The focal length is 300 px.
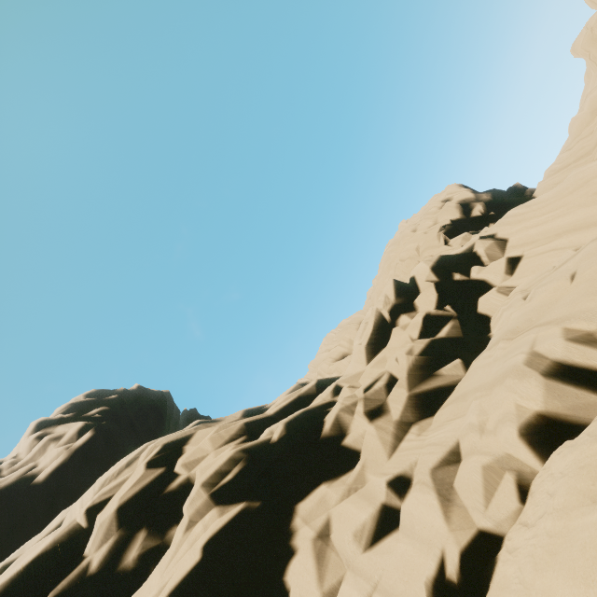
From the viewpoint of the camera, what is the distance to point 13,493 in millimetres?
24203

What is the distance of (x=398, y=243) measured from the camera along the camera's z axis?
2458cm

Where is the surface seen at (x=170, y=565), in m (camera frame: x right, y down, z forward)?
(-3.69, 7.68, 8.58)

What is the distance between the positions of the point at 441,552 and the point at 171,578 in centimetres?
694

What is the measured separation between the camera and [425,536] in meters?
6.34

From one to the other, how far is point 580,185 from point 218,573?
748 inches

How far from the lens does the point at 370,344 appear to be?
1377 cm

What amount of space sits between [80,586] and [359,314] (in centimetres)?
2518

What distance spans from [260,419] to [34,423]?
114ft

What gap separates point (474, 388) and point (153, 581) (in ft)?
34.7

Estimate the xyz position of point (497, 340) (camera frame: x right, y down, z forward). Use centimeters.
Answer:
(609, 130, 913)

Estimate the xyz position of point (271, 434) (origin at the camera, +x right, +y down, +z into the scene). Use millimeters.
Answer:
(-958, 4891, 10758)

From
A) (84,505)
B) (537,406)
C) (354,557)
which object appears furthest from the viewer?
(84,505)

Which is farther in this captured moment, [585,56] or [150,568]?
[585,56]

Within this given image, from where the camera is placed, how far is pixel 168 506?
10.7 meters

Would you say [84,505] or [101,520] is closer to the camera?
[101,520]

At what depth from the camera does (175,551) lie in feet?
29.1

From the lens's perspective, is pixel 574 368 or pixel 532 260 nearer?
pixel 574 368

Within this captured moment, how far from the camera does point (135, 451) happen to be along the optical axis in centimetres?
1312

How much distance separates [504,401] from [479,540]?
283 centimetres

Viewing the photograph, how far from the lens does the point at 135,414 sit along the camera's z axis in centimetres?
3812

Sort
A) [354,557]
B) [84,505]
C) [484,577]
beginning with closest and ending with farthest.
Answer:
[484,577] → [354,557] → [84,505]

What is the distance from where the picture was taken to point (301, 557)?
24.6 ft
